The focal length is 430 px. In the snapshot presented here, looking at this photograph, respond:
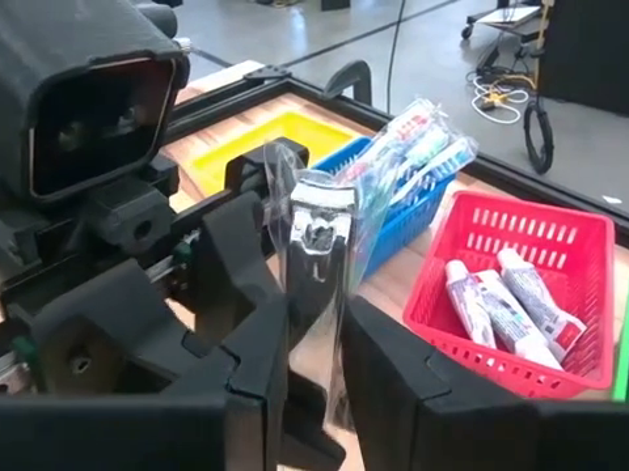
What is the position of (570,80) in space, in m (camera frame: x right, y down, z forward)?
(1.242, -0.757, 2.168)

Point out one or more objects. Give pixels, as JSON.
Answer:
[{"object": "clear sachet", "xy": [311, 242]}]

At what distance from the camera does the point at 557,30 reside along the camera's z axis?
2.081 m

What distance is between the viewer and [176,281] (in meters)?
0.153

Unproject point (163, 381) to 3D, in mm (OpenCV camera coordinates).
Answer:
(-42, 40, 113)

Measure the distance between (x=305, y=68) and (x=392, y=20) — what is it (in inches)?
43.25

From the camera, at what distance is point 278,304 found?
9.8cm

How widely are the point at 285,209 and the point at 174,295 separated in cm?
8.2

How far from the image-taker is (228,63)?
317.6 cm

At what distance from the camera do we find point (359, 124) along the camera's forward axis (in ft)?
1.917

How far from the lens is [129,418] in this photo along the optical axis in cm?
3.3

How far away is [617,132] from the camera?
203.1 cm

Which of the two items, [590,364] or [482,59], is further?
[482,59]

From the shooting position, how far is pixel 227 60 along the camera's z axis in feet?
10.626

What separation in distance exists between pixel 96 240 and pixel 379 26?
3761mm

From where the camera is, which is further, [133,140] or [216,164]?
[216,164]

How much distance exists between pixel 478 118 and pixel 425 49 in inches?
40.98

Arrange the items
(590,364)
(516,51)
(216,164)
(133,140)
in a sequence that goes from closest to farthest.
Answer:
(133,140)
(590,364)
(216,164)
(516,51)
